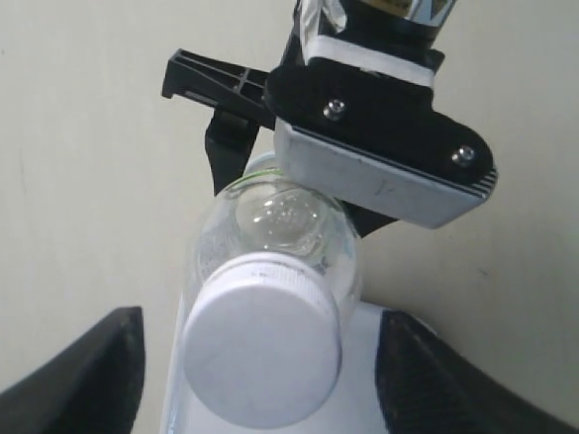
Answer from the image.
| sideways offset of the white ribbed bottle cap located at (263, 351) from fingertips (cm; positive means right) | -0.1 |
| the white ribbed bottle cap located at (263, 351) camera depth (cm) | 11.0 |
